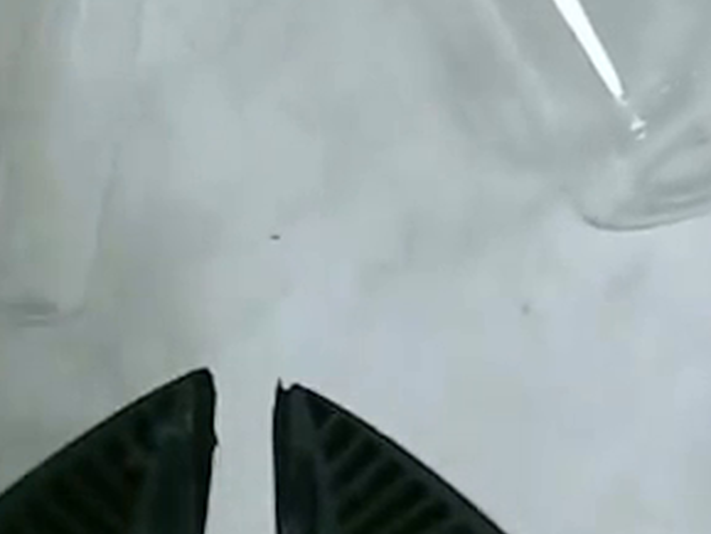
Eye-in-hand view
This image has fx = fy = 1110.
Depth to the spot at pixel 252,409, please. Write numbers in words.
Sixteen centimetres

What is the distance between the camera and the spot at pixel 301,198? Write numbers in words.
Sixteen centimetres

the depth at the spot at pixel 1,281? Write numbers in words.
Fifteen centimetres

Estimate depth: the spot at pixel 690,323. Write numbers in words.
Seventeen centimetres

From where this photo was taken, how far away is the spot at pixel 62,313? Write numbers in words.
Fifteen centimetres

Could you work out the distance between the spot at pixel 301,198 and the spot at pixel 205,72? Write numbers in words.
Two centimetres

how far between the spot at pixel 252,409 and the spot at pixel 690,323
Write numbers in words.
Seven centimetres

